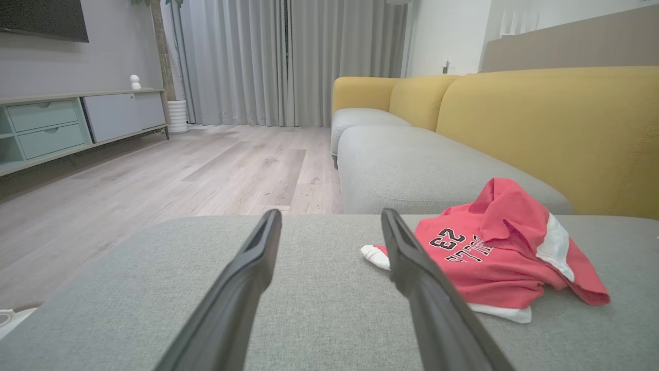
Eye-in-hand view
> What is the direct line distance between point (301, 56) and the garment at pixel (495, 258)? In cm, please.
Approximately 360.4 cm
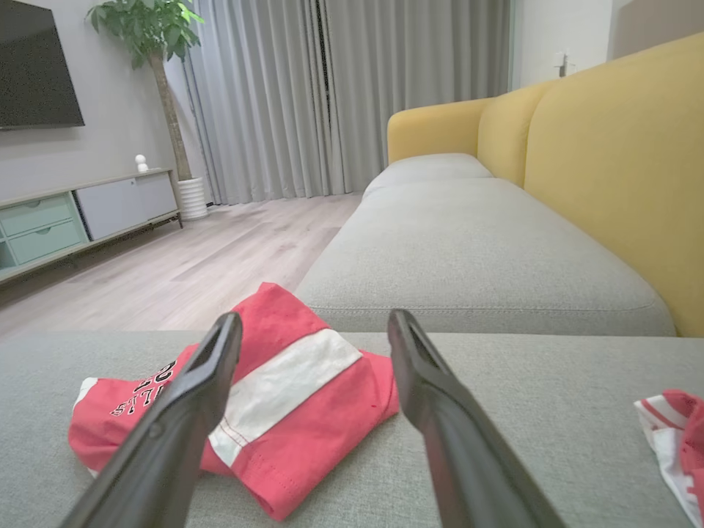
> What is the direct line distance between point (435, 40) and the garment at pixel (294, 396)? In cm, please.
Approximately 360.2 cm
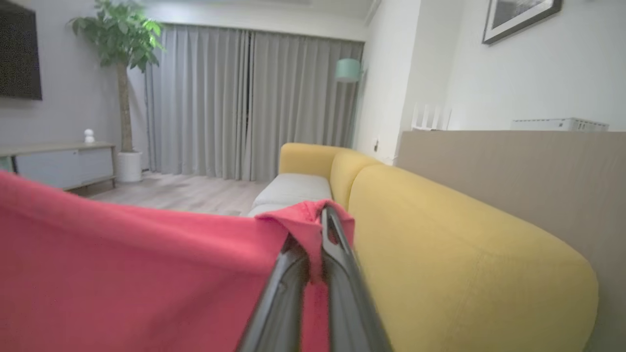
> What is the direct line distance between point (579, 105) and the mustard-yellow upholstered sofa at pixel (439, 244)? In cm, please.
Approximately 75.4 cm
